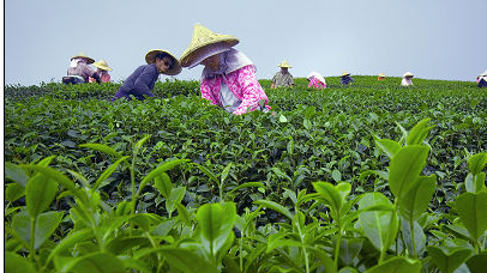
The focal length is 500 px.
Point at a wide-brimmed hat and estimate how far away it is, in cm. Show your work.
Location: (205, 46)
Endpoints: (180, 59), (233, 36)
Size in the image = sqrt((233 - 180)^2 + (59 - 36)^2) = 58 px
Physical size: about 41.0 cm
Depth = focal length * physical size / size in the image = 500 * 41.0 / 58 = 353.4 cm
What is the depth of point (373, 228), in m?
1.25
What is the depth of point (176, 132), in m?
2.66
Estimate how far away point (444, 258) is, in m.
1.19
